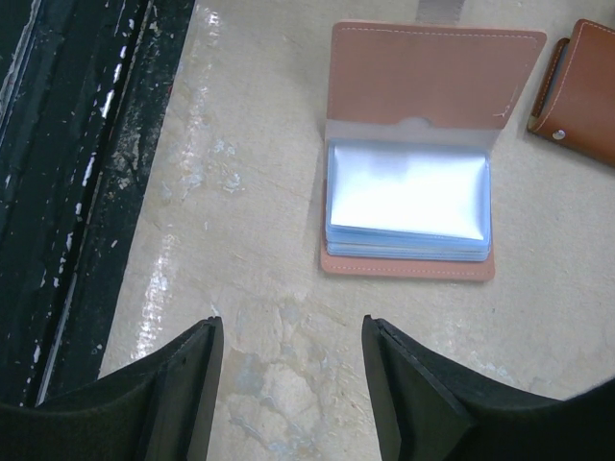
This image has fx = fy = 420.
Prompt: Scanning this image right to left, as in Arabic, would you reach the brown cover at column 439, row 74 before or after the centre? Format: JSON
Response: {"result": "before"}

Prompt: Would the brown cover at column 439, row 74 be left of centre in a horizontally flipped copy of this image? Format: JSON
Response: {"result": "yes"}

